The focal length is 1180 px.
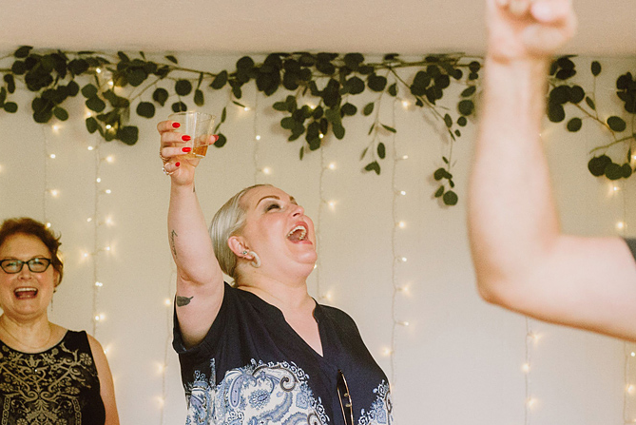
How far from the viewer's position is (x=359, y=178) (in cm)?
366

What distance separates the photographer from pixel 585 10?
3.28 meters

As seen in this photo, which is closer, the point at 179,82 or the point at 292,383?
the point at 292,383

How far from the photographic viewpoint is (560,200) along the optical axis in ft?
12.3

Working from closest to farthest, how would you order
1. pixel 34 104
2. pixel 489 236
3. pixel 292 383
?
pixel 489 236 < pixel 292 383 < pixel 34 104

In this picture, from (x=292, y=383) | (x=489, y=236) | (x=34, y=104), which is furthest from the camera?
(x=34, y=104)

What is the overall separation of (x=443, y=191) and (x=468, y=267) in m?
0.25

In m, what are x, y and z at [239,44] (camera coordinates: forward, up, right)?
(3.54, 0.50, -0.24)

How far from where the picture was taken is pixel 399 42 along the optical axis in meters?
3.53

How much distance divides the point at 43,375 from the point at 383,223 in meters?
1.19

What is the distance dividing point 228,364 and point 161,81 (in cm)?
153

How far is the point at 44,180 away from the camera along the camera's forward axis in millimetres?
3560

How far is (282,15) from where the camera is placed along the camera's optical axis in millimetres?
3280

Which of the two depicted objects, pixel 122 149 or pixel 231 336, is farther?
pixel 122 149

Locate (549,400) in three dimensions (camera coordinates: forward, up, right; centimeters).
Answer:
(361, -58, 71)

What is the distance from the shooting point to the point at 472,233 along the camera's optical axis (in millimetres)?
1151

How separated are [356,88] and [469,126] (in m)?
0.38

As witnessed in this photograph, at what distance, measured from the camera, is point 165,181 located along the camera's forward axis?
3603mm

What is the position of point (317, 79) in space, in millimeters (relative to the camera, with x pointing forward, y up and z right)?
(3669, 405, -5)

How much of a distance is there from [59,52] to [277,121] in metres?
0.69

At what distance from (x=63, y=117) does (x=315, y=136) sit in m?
0.77

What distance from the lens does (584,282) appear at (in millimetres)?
1156
